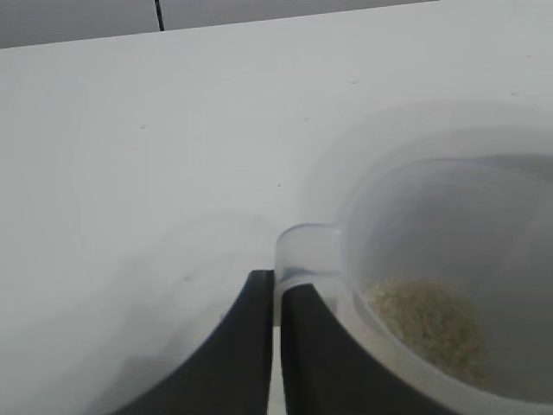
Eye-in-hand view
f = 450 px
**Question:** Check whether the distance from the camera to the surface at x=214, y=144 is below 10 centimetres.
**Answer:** No.

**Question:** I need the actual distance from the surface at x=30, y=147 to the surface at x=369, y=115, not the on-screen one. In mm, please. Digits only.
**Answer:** 207

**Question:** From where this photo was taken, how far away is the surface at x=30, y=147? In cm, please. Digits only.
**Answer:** 26

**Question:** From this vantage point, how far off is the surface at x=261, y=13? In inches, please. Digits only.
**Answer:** 18

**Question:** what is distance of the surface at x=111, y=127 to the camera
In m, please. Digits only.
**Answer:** 0.28

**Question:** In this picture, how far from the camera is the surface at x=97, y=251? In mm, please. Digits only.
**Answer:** 214

